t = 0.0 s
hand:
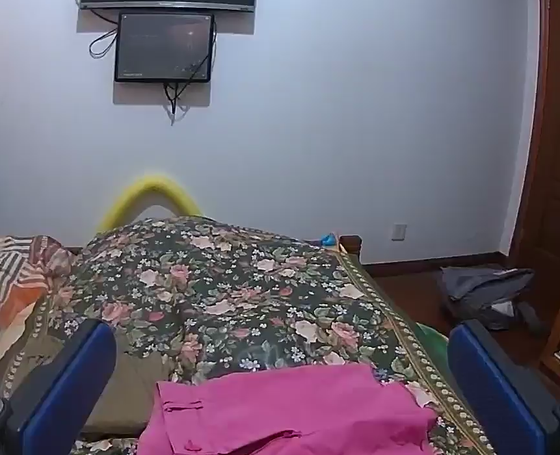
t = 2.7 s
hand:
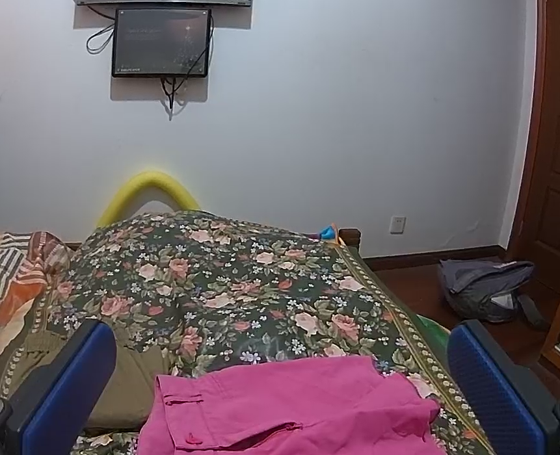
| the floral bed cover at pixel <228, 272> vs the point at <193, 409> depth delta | 0.41 m. |
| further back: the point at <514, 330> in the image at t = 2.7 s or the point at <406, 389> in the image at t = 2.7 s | The point at <514, 330> in the image at t = 2.7 s. |
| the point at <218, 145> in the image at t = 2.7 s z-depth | 1.72 m. |
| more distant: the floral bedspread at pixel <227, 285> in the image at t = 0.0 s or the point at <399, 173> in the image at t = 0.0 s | The point at <399, 173> in the image at t = 0.0 s. |
